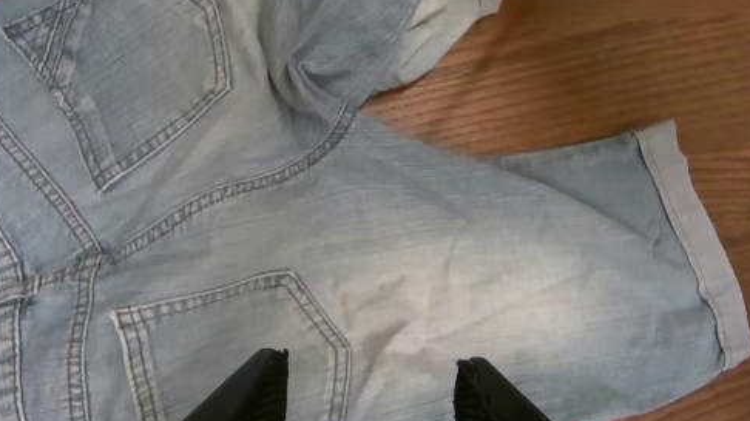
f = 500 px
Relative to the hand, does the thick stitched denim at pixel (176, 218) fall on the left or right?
left

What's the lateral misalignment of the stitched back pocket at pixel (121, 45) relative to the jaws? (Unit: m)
0.179 left

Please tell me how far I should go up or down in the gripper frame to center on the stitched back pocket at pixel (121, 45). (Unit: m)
0.015 up

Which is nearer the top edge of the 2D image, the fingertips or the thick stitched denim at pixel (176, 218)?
the thick stitched denim at pixel (176, 218)

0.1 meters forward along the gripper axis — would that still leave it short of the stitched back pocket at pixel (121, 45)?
yes

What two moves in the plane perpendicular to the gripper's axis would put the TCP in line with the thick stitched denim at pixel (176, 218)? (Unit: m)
0.133 left / 0.088 down

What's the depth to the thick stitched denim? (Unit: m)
0.336

